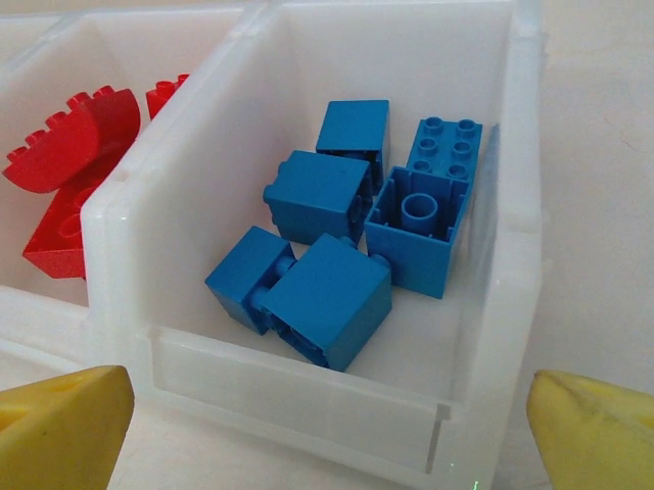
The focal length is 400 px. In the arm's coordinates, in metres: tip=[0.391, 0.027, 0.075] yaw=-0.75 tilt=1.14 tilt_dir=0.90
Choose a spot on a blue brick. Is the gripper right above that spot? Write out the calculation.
Blue brick: at (262, 257)
Going straight down, the gripper lands at: (341, 412)
Offset right in the image ≈ -0.031 m
Offset up in the image ≈ 0.061 m
Image right, in the arm's axes = (cos(yaw), sin(yaw)) = (cos(-0.75), sin(-0.75)) = (0.732, -0.682)
Image up, in the arm's axes = (-sin(yaw), cos(yaw)) = (0.682, 0.732)
Move = offset right × image right + offset up × image up = -0.031 × (0.732, -0.682) + 0.061 × (0.682, 0.732) = (0.019, 0.066) m
Goal = tip + move = (0.391, 0.027) + (0.019, 0.066) = (0.410, 0.093) m
Distance to move = √(0.019² + 0.066²) = 0.069 m
Lined up (within 0.02 m)? 0.069 ≥ 0.02, so no
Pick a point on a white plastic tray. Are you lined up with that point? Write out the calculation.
White plastic tray: at (414, 415)
Going straight down, the gripper lands at: (341, 412)
Offset right in the image ≈ 0.020 m
Offset up in the image ≈ -0.002 m
Image right, in the arm's axes = (cos(yaw), sin(yaw)) = (cos(-0.75), sin(-0.75)) = (0.732, -0.682)
Image up, in the arm's axes = (-sin(yaw), cos(yaw)) = (0.682, 0.732)
Move = offset right × image right + offset up × image up = 0.020 × (0.732, -0.682) + (-0.002) × (0.682, 0.732) = (0.013, -0.015) m
Goal = tip + move = (0.391, 0.027) + (0.013, -0.015) = (0.404, 0.012) m
Distance to move = √(0.013² + (-0.015)²) = 0.01985 m
Lined up (within 0.02 m)? 0.01985 < 0.02, so yes
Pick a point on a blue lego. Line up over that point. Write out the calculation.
Blue lego: at (355, 125)
Going straight down, the gripper lands at: (341, 412)
Offset right in the image ≈ 0.008 m
Offset up in the image ≈ 0.136 m
Image right, in the arm's axes = (cos(yaw), sin(yaw)) = (cos(-0.75), sin(-0.75)) = (0.732, -0.682)
Image up, in the arm's axes = (-sin(yaw), cos(yaw)) = (0.682, 0.732)
Move = offset right × image right + offset up × image up = 0.008 × (0.732, -0.682) + 0.136 × (0.682, 0.732) = (0.099, 0.094) m
Goal = tip + move = (0.391, 0.027) + (0.099, 0.094) = (0.490, 0.121) m
Distance to move = √(0.099² + 0.094²) = 0.137 m
Lined up before the move (within 0.02 m)? 0.137 ≥ 0.02, so no
